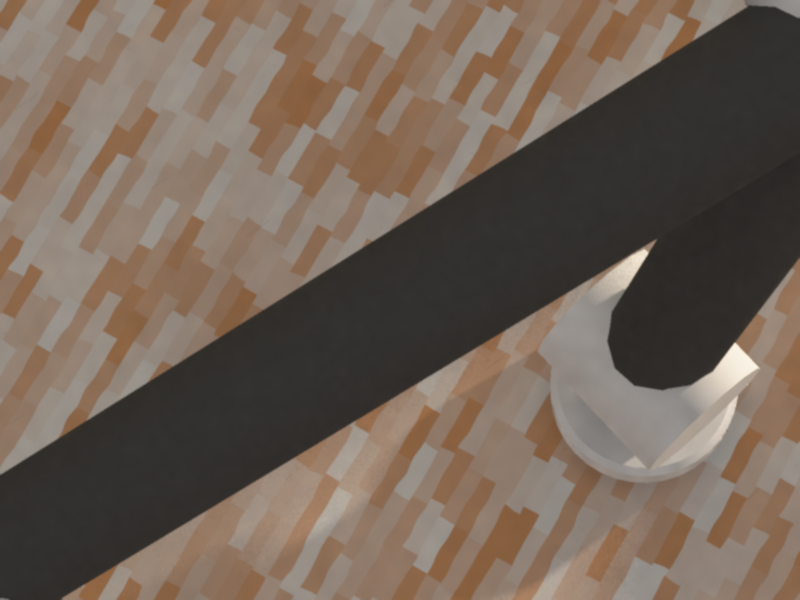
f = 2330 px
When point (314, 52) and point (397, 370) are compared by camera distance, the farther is point (314, 52).
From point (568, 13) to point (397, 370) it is 48 cm.
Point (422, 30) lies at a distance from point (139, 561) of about 35 cm.
